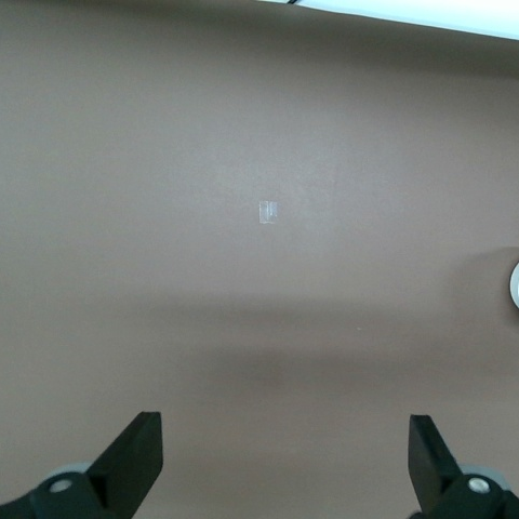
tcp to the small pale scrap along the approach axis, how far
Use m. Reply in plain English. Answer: Measured along the approach axis, the fingertips are short of the small pale scrap by 0.430 meters.
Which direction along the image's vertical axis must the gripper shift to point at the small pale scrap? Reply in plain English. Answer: For the fingers to point right at the small pale scrap, the wrist-cam view says move up.
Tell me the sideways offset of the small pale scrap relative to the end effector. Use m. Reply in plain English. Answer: The lateral shift required before the jaws line up with the small pale scrap is 0.053 meters to the left.
